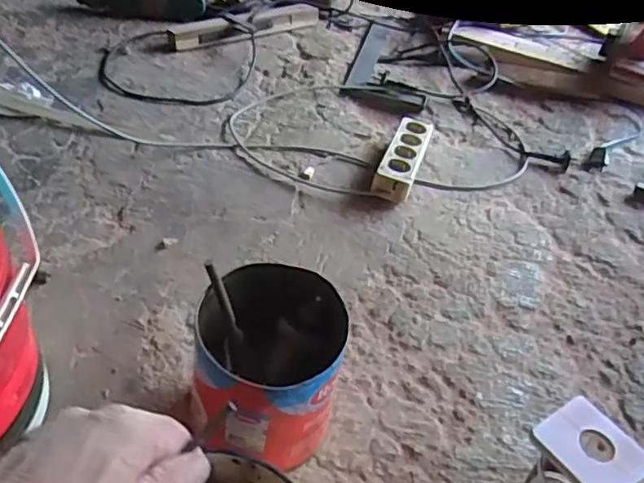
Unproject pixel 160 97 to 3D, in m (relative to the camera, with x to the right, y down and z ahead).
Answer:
(-0.285, -0.254, 1.132)

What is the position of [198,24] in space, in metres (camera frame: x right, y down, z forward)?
(-0.246, -0.433, 1.282)

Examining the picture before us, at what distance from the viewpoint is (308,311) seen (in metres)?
0.657

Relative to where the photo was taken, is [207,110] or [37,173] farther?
[207,110]

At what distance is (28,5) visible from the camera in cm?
132.2

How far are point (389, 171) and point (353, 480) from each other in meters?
0.466

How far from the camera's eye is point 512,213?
3.315 feet

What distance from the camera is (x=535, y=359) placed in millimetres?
800

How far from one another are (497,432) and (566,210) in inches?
17.87

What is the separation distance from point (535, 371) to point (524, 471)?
14.2 cm

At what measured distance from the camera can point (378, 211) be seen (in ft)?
3.140

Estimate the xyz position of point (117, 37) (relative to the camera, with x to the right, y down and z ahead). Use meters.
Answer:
(-0.403, -0.404, 1.267)

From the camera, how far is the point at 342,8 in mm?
1434

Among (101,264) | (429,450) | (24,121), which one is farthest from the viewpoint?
(24,121)

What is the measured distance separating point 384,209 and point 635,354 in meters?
0.390

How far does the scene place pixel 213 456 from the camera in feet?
1.890

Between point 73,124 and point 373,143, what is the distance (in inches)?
19.55

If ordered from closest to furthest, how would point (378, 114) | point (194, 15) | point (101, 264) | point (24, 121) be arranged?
1. point (101, 264)
2. point (24, 121)
3. point (378, 114)
4. point (194, 15)

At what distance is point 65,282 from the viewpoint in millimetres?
805

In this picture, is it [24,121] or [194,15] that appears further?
[194,15]

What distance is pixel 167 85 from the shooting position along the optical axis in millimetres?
1157

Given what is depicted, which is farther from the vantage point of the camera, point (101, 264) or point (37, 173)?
point (37, 173)

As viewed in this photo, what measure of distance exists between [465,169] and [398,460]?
54.7 cm
